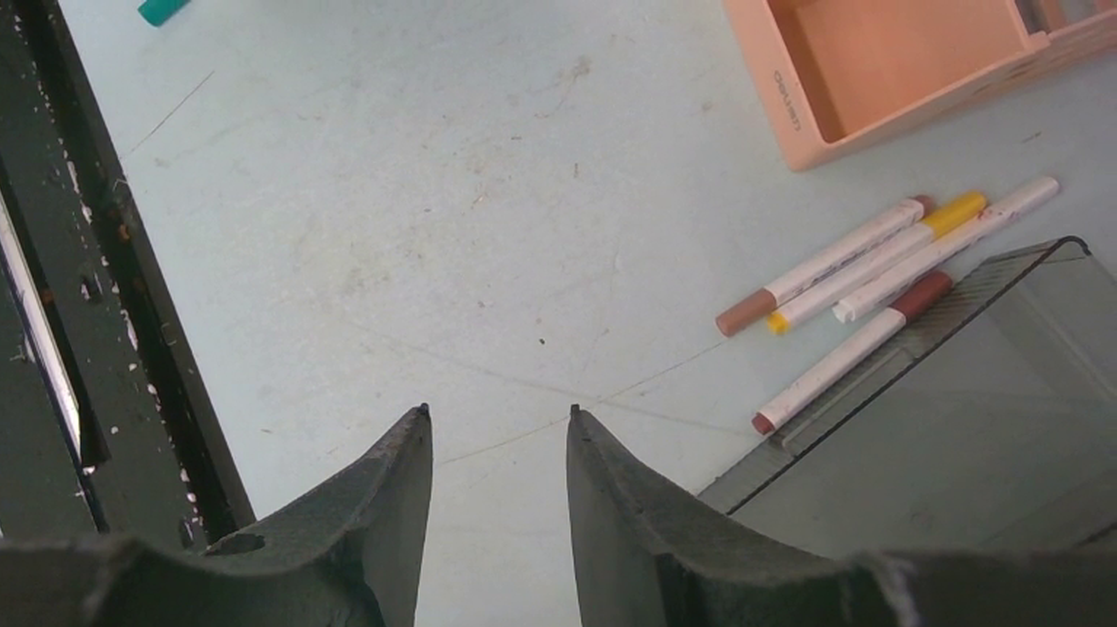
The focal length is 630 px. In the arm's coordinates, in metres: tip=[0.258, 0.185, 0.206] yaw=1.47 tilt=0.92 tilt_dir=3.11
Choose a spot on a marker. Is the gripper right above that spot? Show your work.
Marker: pixel (909, 211)
Spot straight below the gripper: (531, 388)
Offset right in the image ≈ 0.194 m
Offset up in the image ≈ 0.091 m
Image right, in the arm's axes = (cos(yaw), sin(yaw)) = (cos(1.47), sin(1.47)) = (0.101, 0.995)
Image up, in the arm's axes = (-sin(yaw), cos(yaw)) = (-0.995, 0.101)
Move = offset right * image right + offset up * image up = 0.194 * (0.101, 0.995) + 0.091 * (-0.995, 0.101) = (-0.071, 0.202) m
Goal = tip + move = (0.258, 0.185) + (-0.071, 0.202) = (0.187, 0.387) m
Distance to move = sqrt((-0.071)^2 + 0.202^2) = 0.214 m
Lined up (within 0.02 m)? 0.214 >= 0.02, so no
